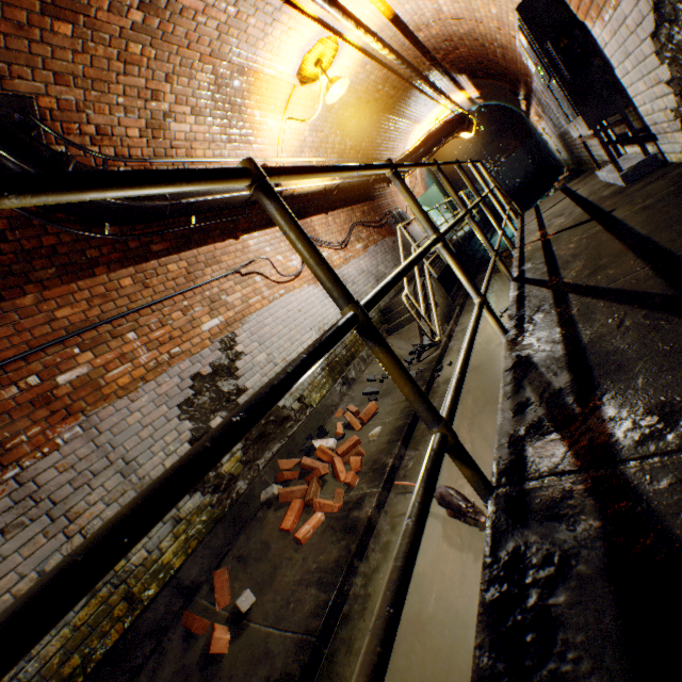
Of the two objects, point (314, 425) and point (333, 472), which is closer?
point (333, 472)

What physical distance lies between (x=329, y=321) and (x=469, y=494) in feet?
13.8

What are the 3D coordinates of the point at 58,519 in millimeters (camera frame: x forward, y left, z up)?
(2695, 2236, -1411)

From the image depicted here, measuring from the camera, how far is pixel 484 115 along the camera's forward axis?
57.2 ft

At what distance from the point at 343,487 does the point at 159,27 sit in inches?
187

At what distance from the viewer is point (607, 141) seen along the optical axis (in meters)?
4.08

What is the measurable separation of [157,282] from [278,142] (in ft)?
11.2

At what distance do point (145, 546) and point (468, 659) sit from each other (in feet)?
8.89

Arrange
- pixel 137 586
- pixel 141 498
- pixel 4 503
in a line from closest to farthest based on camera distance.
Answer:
1. pixel 141 498
2. pixel 4 503
3. pixel 137 586

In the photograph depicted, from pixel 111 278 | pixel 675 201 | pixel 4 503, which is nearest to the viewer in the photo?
pixel 675 201

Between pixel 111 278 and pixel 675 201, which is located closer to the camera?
pixel 675 201

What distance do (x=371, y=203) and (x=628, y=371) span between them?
968 cm

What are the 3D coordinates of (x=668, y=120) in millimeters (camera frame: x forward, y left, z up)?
(2475, -2378, 1597)

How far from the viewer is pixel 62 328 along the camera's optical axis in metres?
3.21

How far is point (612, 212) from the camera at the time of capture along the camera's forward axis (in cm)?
281

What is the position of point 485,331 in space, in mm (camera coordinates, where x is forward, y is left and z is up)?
(5309, -2248, 141)

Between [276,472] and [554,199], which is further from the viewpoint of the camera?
[554,199]

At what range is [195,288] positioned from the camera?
4449 mm

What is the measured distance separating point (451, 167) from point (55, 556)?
21.6 meters

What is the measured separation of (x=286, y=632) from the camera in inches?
94.0

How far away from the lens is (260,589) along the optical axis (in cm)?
286

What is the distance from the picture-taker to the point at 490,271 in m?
2.58

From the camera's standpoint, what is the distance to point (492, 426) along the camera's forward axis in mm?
3125
